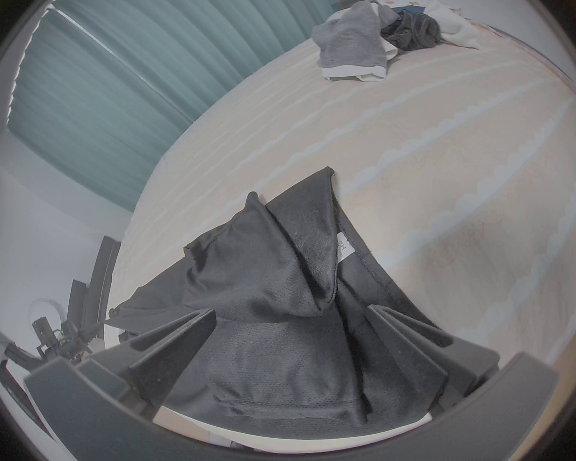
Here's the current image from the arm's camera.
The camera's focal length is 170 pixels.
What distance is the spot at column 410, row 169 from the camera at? roughly 12.1 centimetres
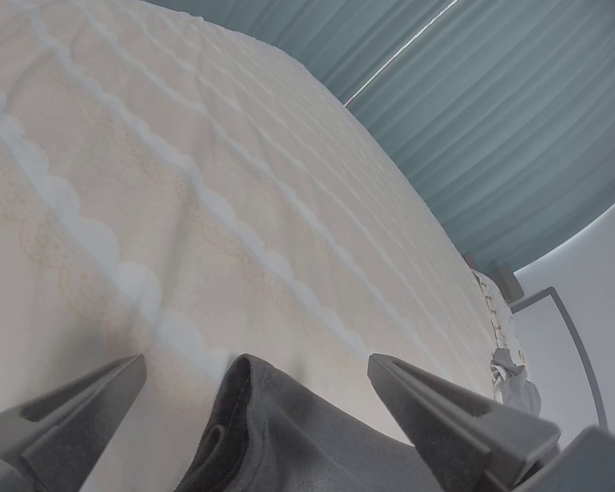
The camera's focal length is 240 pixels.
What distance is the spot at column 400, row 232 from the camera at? roughly 44.6 centimetres
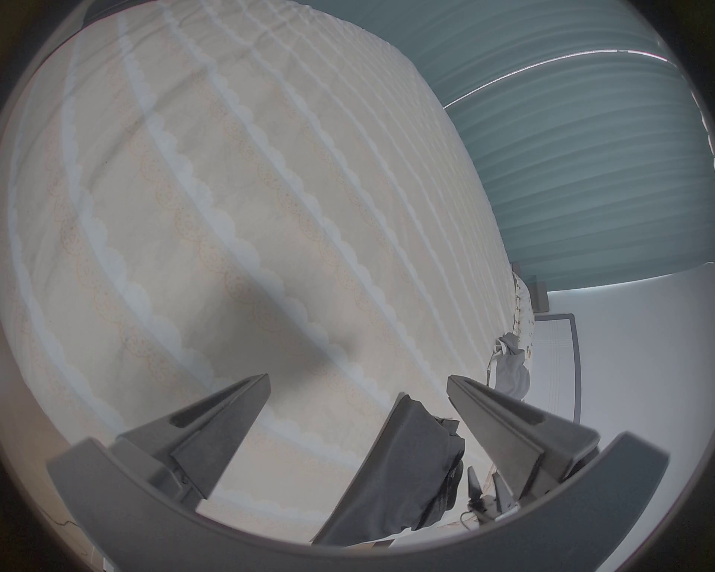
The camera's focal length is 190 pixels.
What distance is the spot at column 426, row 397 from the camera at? roughly 25.8 centimetres
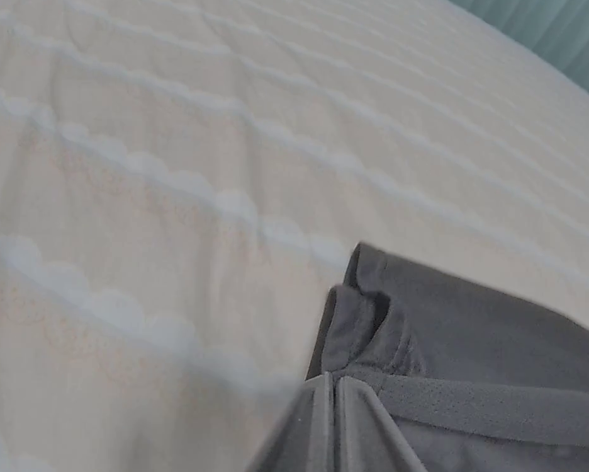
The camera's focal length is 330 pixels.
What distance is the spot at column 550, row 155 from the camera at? roughly 36.1 centimetres
